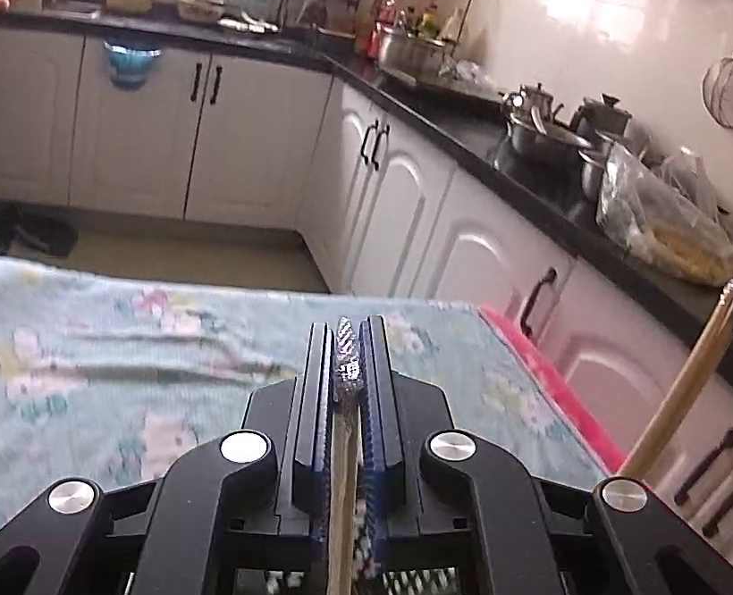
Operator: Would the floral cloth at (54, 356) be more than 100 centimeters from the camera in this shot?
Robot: No.
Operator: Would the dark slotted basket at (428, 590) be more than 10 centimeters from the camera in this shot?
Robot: Yes.
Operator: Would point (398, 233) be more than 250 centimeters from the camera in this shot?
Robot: No.
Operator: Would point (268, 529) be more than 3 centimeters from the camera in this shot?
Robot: Yes.
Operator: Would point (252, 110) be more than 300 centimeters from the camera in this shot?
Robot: No.
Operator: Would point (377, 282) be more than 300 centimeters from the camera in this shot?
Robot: No.
